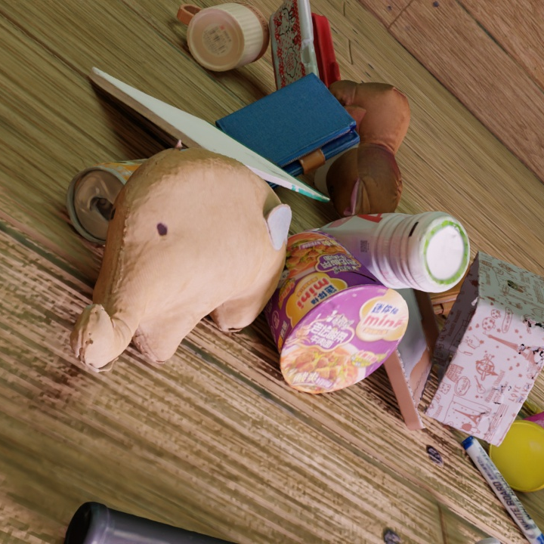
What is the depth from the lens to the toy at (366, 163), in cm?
86.4
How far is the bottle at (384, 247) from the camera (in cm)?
64.0
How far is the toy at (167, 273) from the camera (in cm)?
44.9
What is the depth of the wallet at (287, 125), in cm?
78.0
